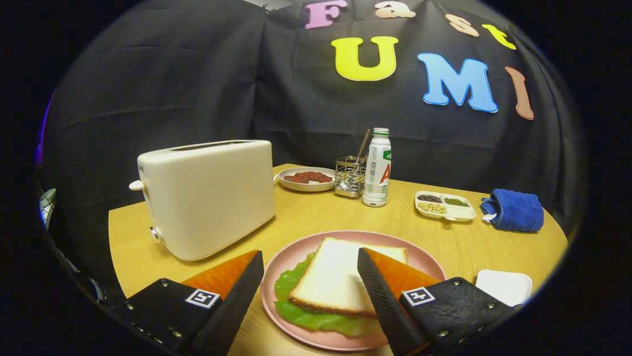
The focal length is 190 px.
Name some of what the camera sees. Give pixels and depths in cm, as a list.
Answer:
- toaster [207,196]: 21.4 cm
- leafy greens [307,316]: 11.6 cm
- worktop [457,240]: 26.5 cm
- pink plate [428,264]: 18.2 cm

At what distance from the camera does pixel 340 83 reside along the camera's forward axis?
2.447ft

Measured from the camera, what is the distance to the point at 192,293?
0.06 meters

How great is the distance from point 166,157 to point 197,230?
0.12 m

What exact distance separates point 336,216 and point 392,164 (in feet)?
1.52

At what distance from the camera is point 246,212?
0.942 feet

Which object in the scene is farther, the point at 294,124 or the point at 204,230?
the point at 294,124

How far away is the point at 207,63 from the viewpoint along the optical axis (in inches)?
25.31

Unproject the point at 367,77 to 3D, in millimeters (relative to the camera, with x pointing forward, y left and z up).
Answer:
(692, -226, 501)

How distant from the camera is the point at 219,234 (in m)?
0.24

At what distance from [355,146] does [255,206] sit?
586 mm

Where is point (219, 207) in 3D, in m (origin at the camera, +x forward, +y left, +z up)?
(0.236, 0.134, -0.048)

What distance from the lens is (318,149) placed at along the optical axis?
2.807 ft

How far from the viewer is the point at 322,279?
5.68 inches

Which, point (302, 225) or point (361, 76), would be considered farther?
point (361, 76)

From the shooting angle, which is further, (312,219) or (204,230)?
(312,219)

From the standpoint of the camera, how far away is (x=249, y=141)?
31.6 cm

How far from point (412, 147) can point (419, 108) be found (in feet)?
0.63
